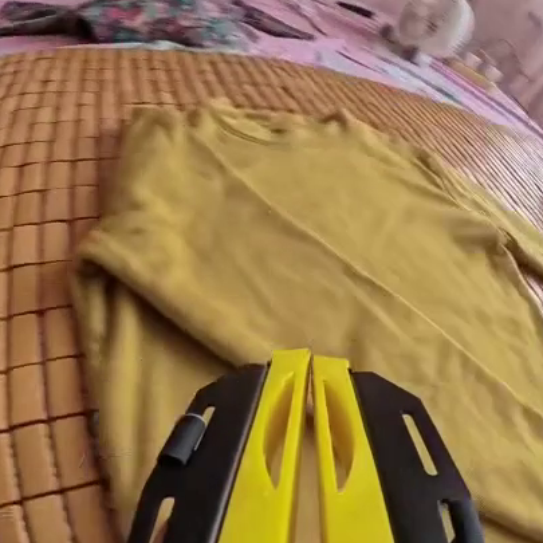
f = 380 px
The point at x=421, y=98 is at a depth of 66.0 centimetres.
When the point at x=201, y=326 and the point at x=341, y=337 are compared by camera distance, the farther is the point at x=341, y=337.
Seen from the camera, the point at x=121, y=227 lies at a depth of 22.5 centimetres.
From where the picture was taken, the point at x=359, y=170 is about 38.3 centimetres away.
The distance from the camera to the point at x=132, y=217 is 23.0 centimetres.
